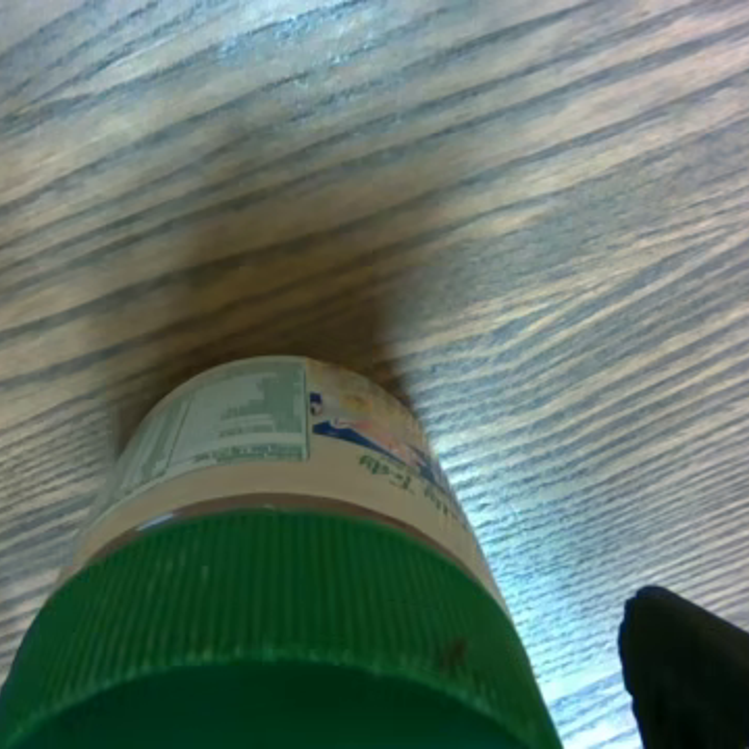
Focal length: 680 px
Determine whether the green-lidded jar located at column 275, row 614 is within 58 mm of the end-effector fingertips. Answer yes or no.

Yes

